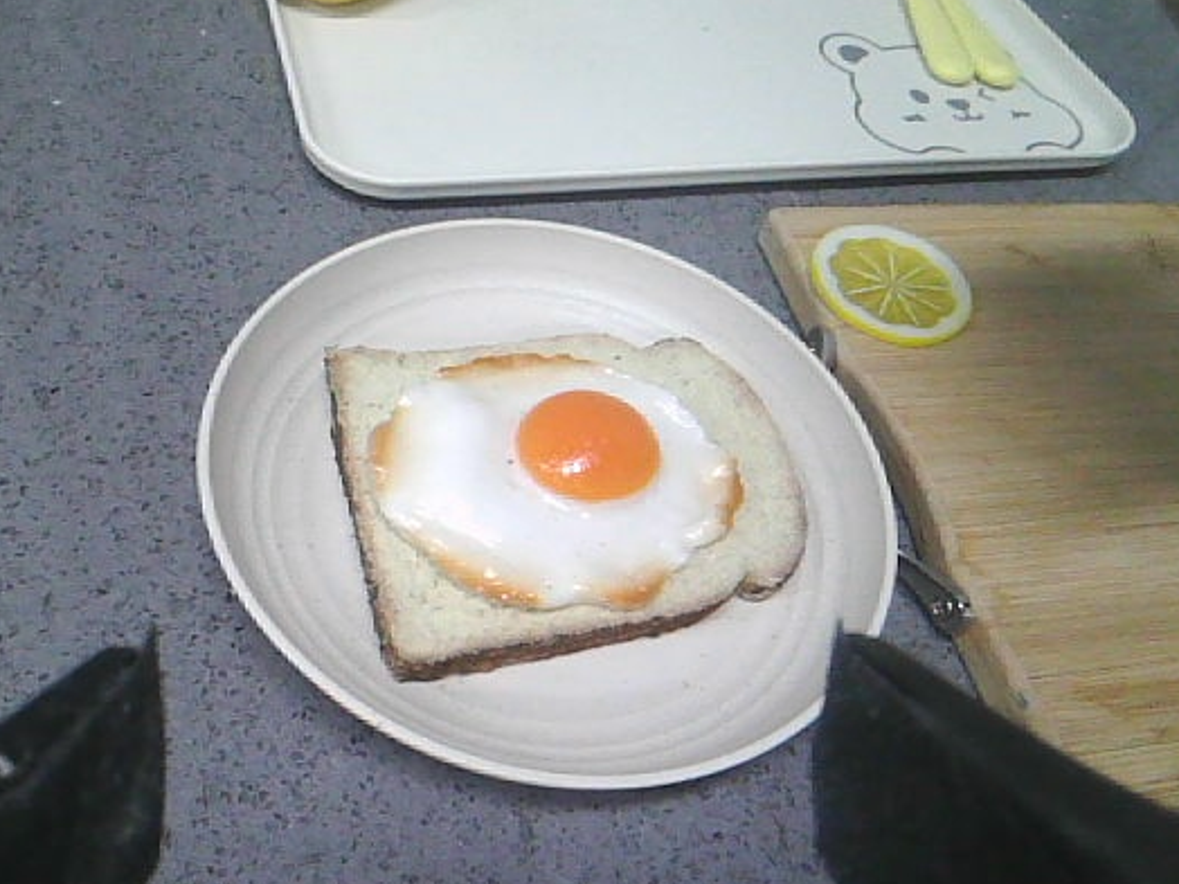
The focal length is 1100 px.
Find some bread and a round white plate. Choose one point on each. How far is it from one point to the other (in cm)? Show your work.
Bread: pixel (442, 628), depth ≈ 28.3 cm
Round white plate: pixel (687, 705), depth ≈ 29.4 cm
Gap across the image ≈ 6.8 cm
Depth gap = 29.4 − 28.3 = 1.1 cm
Distance = √(gap across the image² + depth gap²) = √(6.8² + 1.1²) = 6.9 cm
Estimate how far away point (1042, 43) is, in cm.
54.3
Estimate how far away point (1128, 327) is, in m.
0.410
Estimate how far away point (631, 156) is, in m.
0.459
